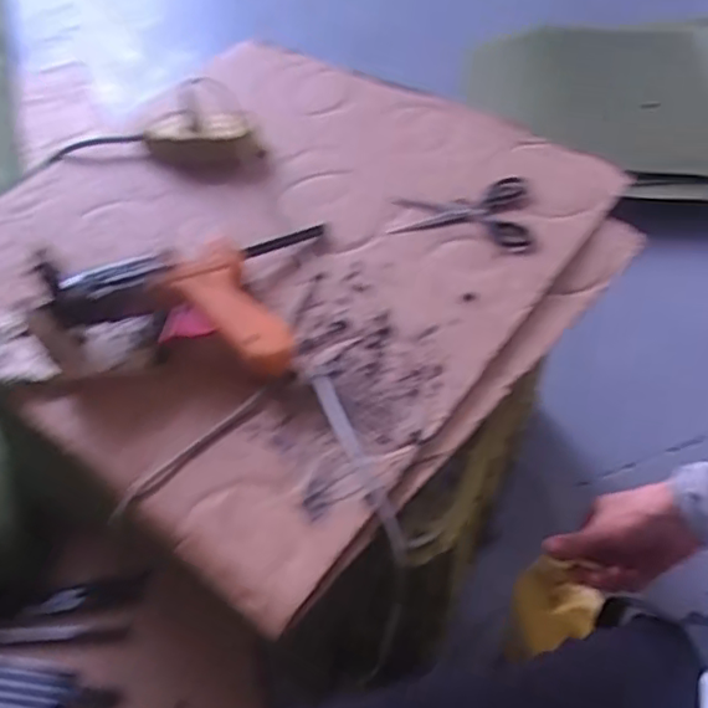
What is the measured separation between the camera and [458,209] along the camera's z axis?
2.281ft

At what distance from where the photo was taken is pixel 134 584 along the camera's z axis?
822 millimetres

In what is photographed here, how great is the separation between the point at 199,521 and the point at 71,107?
1.16m

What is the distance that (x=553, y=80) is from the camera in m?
1.32

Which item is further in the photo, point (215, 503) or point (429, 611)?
point (429, 611)

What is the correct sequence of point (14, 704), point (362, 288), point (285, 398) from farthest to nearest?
point (14, 704) → point (362, 288) → point (285, 398)

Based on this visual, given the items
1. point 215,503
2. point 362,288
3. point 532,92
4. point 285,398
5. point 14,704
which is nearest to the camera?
point 215,503

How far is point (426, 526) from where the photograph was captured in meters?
0.55

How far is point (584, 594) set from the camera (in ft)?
2.00

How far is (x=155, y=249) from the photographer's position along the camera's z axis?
72.7 cm

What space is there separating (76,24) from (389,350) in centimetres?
138.9

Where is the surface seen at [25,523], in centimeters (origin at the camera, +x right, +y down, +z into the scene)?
(-38.8, 20.0, 82.5)

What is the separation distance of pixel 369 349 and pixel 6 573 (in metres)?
0.54

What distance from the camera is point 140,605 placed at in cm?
81.1

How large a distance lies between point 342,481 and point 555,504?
41.2cm

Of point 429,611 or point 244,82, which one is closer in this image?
point 429,611

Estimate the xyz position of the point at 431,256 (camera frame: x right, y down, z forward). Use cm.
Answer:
(7.4, -9.3, 66.3)

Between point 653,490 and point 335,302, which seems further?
point 335,302

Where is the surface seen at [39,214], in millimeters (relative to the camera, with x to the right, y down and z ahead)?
(-325, -144, 721)

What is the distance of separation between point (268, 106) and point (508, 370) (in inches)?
16.25

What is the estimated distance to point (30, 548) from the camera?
826 mm

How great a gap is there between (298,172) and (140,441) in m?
0.35

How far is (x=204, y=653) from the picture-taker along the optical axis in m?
0.78
